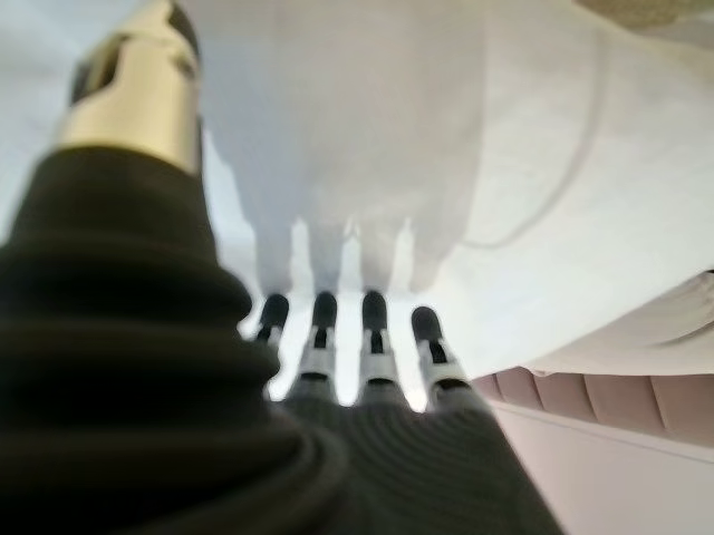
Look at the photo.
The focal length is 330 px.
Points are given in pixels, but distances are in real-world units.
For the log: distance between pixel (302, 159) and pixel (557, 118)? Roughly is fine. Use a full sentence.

As the crow flies, pixel (302, 159) to pixel (557, 118) is 8cm.

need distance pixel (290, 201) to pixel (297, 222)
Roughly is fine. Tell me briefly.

Straight-line distance, pixel (290, 201) to pixel (297, 222): 1cm.

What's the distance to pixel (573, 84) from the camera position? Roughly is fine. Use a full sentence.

By my estimate, pixel (573, 84) is 10cm from the camera.

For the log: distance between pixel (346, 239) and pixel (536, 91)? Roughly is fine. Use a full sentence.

The distance separating pixel (346, 239) and pixel (536, 91) is roughly 8cm.

